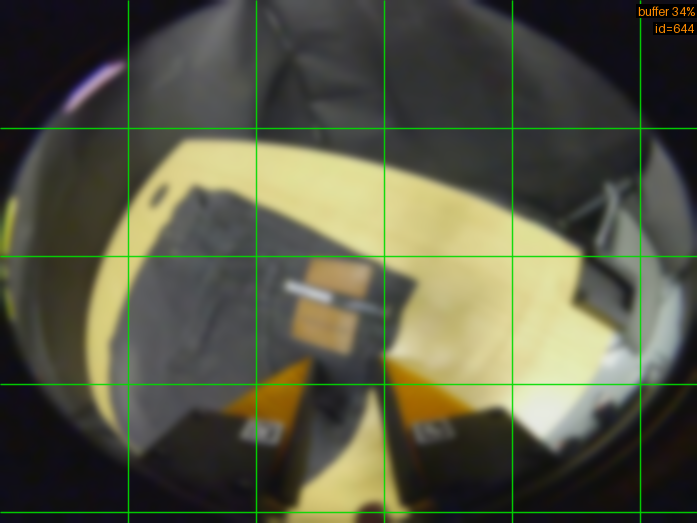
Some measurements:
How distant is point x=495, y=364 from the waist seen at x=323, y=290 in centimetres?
13.1 cm
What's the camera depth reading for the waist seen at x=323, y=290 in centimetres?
14.6 cm
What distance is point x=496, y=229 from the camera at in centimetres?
15.1 cm
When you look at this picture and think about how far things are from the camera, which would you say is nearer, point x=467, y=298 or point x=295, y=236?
point x=467, y=298
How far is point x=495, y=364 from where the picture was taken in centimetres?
12.0 cm
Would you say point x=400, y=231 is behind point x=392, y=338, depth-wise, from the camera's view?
yes
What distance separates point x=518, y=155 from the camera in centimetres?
55.1 cm
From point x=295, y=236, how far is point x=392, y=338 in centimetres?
11.0 cm
